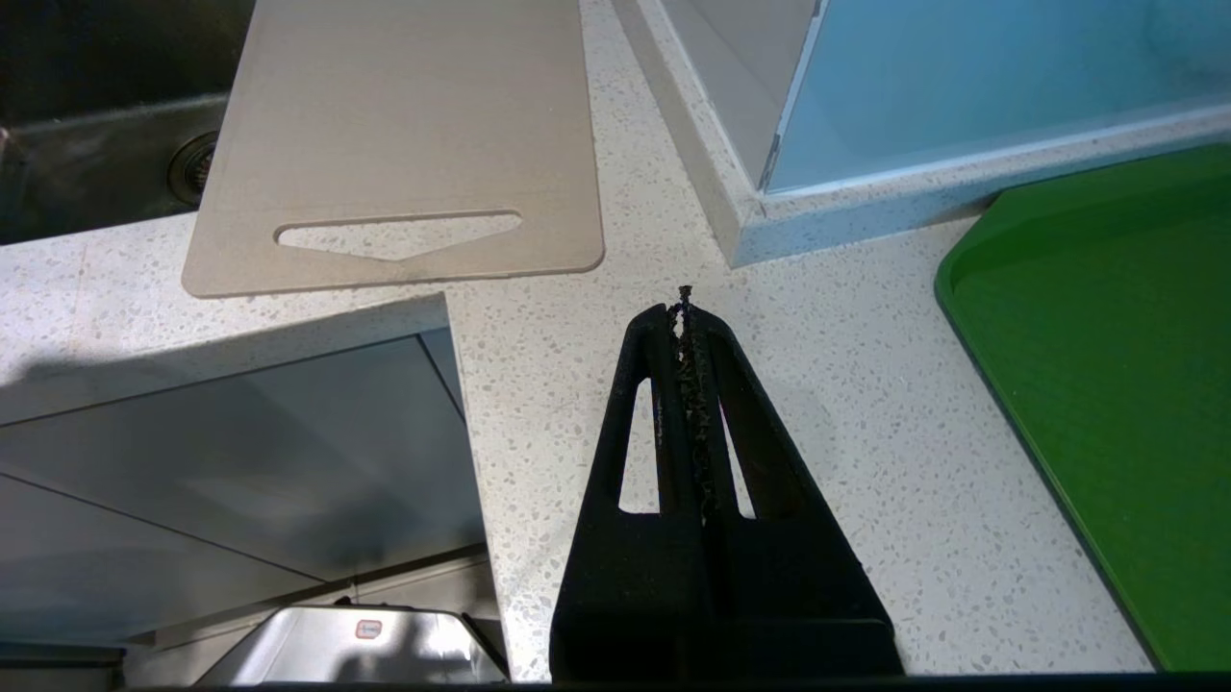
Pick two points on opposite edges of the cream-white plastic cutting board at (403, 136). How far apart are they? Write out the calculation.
Real size ~ 24.0 cm
Edge pixels: (216, 149), (589, 124)
Size in the image = sqrt((589 - 216)**2 + (149 - 124)**2) = 374 px
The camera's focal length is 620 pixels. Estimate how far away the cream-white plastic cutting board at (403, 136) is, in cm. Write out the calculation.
Distance from the camera = focal length * real size / size in the image = 620 * 24.0 / 374 = 39.8 cm
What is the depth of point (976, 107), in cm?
31.1
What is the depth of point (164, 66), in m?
0.644
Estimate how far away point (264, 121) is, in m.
0.403
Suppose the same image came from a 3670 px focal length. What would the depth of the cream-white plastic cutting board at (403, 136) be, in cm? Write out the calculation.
Distance from the camera = focal length * real size / size in the image = 3670 * 24.0 / 374 = 235.5 cm
